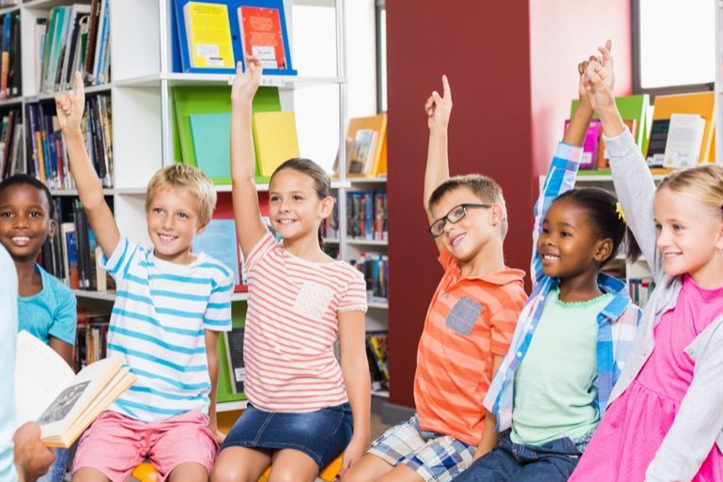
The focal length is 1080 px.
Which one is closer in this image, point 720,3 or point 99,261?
point 99,261

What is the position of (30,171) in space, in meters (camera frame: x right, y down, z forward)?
(-1.25, -0.26, 4.03)

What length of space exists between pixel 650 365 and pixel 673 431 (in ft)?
0.60

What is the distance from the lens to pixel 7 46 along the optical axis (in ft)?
13.8

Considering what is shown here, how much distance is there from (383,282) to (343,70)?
8.87 feet

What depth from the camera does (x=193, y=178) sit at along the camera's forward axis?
289 cm

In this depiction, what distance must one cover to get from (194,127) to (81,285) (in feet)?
2.51

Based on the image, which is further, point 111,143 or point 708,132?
point 708,132

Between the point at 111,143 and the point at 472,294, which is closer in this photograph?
the point at 472,294

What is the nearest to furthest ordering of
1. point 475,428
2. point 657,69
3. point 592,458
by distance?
point 592,458, point 475,428, point 657,69

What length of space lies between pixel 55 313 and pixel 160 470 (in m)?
0.55

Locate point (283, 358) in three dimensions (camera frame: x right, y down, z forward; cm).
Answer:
(-20, 30, 278)

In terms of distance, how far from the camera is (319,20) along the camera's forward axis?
823 centimetres

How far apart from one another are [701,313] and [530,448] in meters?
0.49

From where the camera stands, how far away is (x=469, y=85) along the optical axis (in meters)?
5.04

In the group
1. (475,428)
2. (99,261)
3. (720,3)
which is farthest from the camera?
(720,3)

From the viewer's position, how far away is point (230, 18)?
133 inches

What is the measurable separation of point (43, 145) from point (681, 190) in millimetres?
2578

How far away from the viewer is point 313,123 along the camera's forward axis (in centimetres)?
811

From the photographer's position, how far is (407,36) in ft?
17.7

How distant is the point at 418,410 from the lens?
267cm

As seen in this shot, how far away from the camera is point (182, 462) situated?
2.64 metres

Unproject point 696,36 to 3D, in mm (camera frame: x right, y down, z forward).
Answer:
(1636, -1001, 5370)
